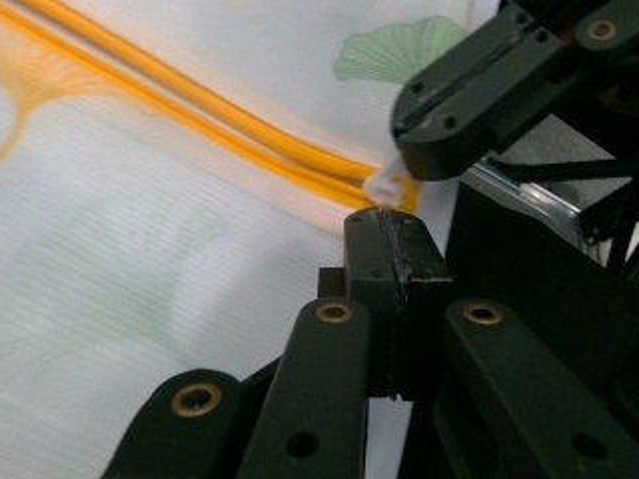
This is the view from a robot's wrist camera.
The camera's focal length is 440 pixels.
Question: Who's closer to the camera, the spot at pixel (x=214, y=154) or the spot at pixel (x=6, y=404)?
Answer: The spot at pixel (x=6, y=404).

Question: Need the farther of the spot at pixel (x=356, y=182) and the spot at pixel (x=192, y=242) from the camera.
Answer: The spot at pixel (x=356, y=182).

Question: Could you estimate how far the spot at pixel (x=168, y=112) is from the camera? Report lengths in m.
Answer: 0.110 m.

Question: Distance of the spot at pixel (x=476, y=44) from the lens? Report lengths in m.
Answer: 0.106 m.

Question: I'd like the distance from the camera to the spot at pixel (x=94, y=372). Report lengths in m.
Answer: 0.082 m.

Question: If you stretched a string from the spot at pixel (x=476, y=44) straight to the spot at pixel (x=168, y=112), how long would it be? Report lengths in m.
Answer: 0.079 m.

